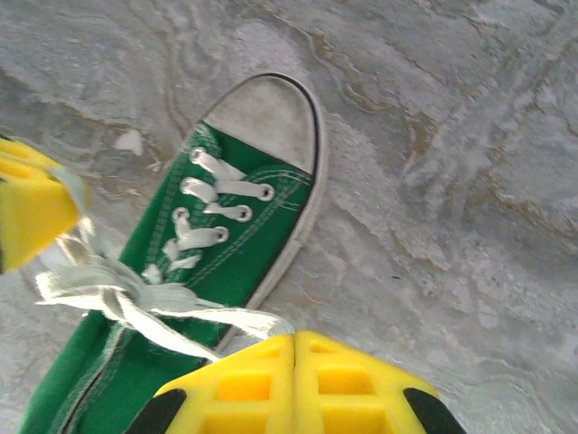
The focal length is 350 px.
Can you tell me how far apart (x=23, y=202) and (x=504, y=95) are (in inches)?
10.94

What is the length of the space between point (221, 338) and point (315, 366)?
0.126 meters

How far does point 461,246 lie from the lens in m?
0.216

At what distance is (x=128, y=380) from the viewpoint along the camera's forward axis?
171 mm

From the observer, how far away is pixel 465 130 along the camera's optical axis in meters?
0.234

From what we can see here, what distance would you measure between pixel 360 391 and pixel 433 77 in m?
0.235

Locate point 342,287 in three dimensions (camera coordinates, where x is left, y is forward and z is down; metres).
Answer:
(-0.032, 0.214, 0.042)

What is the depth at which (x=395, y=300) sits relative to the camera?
21.0 cm

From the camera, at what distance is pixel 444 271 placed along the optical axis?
0.697ft

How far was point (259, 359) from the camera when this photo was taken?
7.7 centimetres

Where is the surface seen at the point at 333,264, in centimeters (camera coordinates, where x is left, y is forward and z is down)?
(-2.7, 21.8, 2.9)

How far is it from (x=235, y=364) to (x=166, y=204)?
5.46 inches

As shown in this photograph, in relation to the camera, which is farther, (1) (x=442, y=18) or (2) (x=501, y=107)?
(1) (x=442, y=18)

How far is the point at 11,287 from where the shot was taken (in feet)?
0.739

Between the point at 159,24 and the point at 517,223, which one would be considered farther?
the point at 159,24

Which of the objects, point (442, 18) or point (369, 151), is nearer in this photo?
point (369, 151)

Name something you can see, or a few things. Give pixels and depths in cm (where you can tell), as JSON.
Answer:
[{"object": "lace strand", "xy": [244, 318]}, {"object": "loose laces", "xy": [113, 292]}, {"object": "sneaker", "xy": [226, 244], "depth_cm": 19.2}]

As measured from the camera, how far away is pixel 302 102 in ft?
0.668
